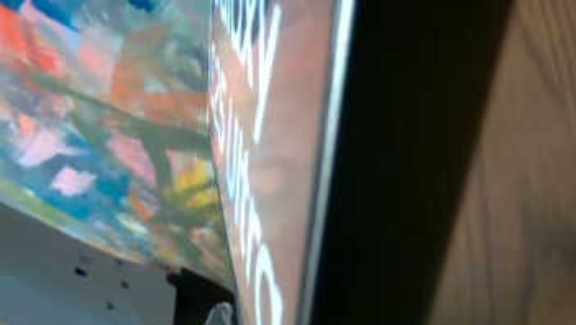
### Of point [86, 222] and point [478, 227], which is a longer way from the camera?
Point [86, 222].

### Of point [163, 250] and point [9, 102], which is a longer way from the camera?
Point [163, 250].

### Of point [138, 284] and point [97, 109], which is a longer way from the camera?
Point [97, 109].

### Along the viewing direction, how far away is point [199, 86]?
0.997m.

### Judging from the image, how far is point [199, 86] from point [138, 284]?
0.703m.

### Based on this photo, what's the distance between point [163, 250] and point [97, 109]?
0.621m.

